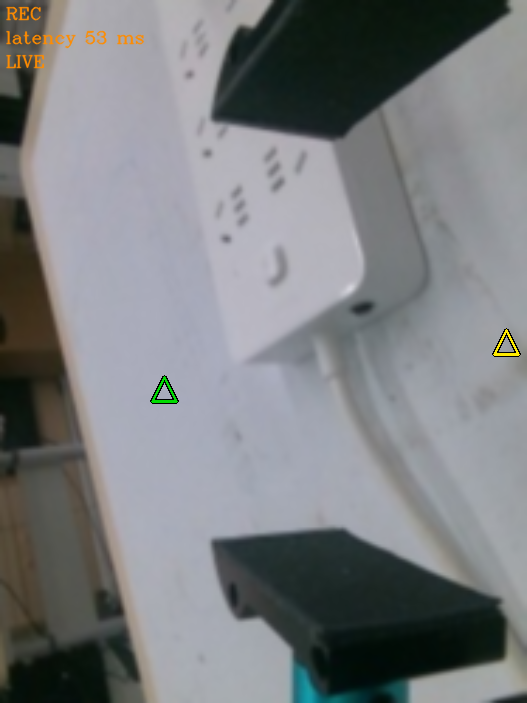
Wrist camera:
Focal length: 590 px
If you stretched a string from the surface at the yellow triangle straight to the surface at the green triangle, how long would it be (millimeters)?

239 mm

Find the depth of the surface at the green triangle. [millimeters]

374 mm

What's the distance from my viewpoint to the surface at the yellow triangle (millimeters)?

180 mm

